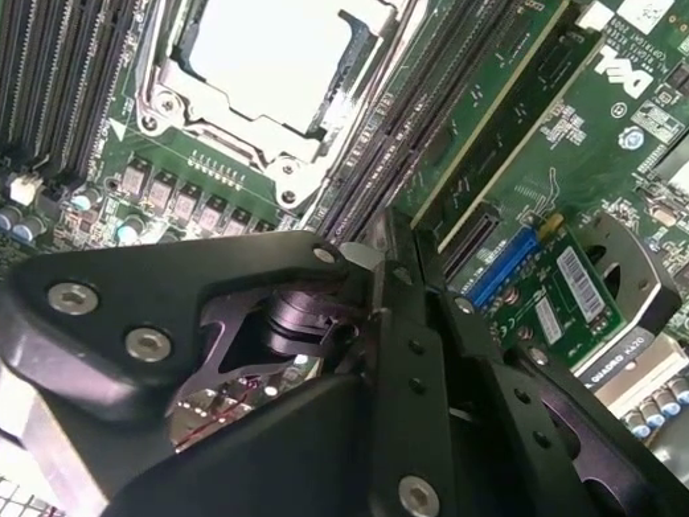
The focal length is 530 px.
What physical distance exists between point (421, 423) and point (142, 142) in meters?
0.16

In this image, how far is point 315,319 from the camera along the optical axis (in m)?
0.11

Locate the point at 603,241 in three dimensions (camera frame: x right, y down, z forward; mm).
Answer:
(81, -5, 161)

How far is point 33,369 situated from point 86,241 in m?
0.17

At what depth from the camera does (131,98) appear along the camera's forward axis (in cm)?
18.8

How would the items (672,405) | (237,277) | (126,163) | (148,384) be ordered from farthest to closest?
1. (672,405)
2. (126,163)
3. (237,277)
4. (148,384)

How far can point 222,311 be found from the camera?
9.3 centimetres

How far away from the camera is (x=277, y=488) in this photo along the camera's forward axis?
0.209 feet

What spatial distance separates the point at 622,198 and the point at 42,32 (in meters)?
0.21

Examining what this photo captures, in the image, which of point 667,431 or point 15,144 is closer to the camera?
point 15,144

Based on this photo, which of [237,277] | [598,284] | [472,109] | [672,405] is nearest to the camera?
[237,277]

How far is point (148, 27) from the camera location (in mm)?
173

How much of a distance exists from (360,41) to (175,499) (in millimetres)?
145

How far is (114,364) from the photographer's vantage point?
0.219 ft

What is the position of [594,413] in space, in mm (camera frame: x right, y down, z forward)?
(52, 32, 106)

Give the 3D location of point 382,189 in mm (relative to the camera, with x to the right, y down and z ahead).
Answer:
(14, -25, 195)

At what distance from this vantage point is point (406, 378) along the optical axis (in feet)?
0.28

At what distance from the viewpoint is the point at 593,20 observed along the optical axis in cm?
14.2

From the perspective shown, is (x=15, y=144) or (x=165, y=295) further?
(x=15, y=144)

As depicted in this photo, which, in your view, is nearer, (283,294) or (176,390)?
(176,390)

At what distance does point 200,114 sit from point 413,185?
79mm

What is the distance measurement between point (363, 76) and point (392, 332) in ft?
0.35

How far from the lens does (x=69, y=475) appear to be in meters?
0.07
